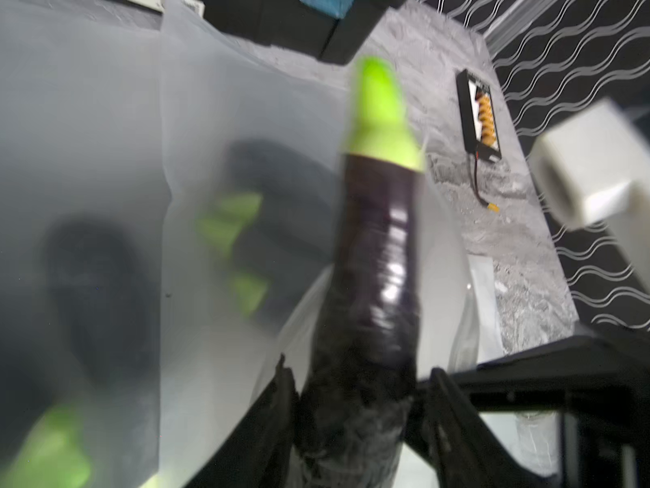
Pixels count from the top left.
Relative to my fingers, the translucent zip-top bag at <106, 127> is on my left.
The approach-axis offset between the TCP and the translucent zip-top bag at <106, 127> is 12.6 centimetres.
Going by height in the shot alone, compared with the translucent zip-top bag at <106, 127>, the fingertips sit lower.
